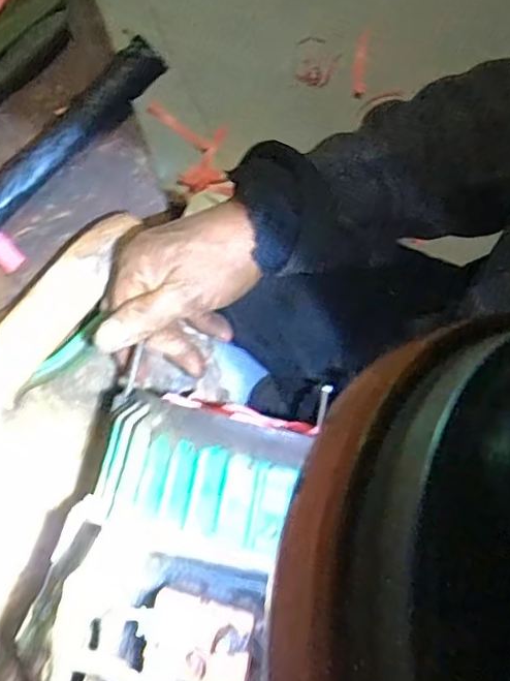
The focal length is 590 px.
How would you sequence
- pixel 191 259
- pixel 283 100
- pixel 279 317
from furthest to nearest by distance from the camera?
pixel 283 100 > pixel 279 317 > pixel 191 259

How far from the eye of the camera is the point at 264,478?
29.0cm

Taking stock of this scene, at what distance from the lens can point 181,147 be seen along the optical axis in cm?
109.3

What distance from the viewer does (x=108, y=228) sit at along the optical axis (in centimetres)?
42.2

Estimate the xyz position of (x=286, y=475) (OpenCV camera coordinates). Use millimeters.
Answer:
(13, 60, 289)

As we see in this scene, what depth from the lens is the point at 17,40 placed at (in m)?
0.443

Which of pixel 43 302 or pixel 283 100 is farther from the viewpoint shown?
pixel 283 100

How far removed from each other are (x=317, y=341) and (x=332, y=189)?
11.04 inches

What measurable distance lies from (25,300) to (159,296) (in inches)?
5.28

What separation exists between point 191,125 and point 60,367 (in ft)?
2.565

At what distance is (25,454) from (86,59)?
327 millimetres

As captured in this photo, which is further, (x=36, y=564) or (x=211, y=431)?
(x=36, y=564)

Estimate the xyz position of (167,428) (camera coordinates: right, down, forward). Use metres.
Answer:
(-0.044, 0.042, 0.305)

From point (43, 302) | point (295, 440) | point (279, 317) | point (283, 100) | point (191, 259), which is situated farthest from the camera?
point (283, 100)

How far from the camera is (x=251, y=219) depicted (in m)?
0.355

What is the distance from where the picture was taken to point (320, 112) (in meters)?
1.126

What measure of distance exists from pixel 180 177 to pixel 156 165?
0.060 metres

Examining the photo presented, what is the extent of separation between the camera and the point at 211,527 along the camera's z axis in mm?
283

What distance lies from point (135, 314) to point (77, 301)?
0.325 feet

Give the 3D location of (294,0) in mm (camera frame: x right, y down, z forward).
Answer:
(78, -643, 1029)

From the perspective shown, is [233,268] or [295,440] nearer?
[295,440]

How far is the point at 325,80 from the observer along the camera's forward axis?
1096 millimetres

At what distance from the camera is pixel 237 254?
356mm
